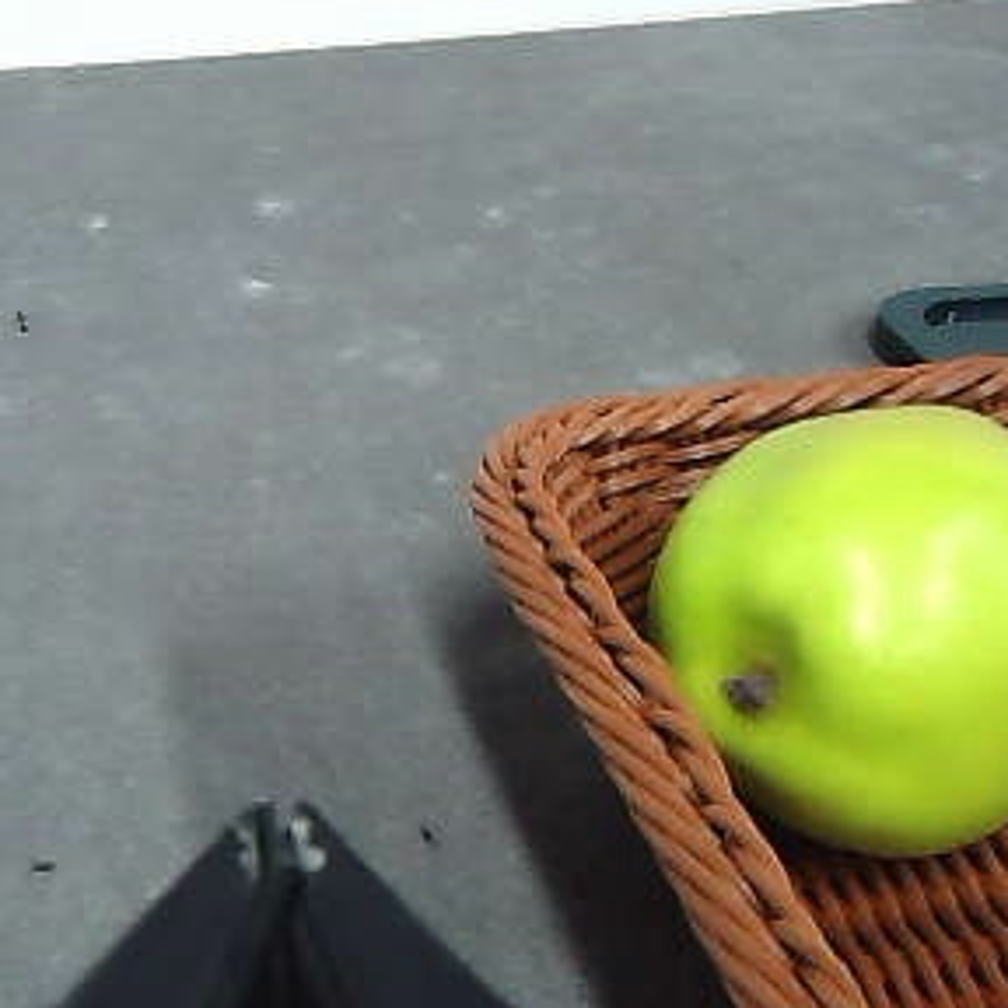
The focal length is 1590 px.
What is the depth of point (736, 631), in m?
0.249
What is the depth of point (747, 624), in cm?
24.8
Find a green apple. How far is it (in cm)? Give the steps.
Position in the image: (887, 614)
Edge pixels: (788, 429), (1006, 820)
Apparent size = √((1006 - 788)² + (820 - 429)²) = 448 px
True size ≈ 7.1 cm
Distance from the camera = focal length × true size / apparent size = 1590 × 7.1 / 448 = 25.2 cm
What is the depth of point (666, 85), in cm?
67.3
